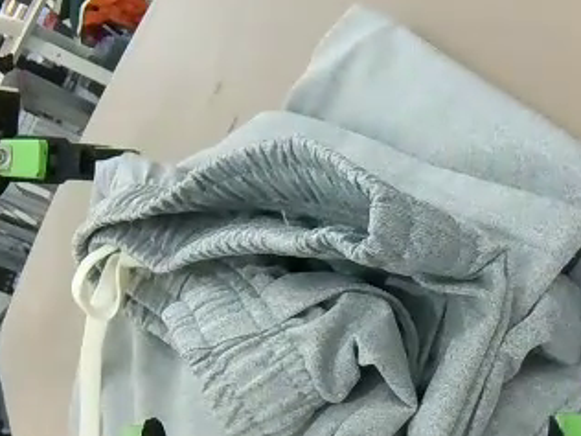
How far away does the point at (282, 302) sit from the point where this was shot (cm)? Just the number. 25.9
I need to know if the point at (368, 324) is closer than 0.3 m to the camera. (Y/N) Y
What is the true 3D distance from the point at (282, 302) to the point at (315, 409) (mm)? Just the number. 43
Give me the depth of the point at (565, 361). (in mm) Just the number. 206
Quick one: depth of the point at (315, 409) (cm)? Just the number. 24.9
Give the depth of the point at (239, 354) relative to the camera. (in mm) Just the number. 260
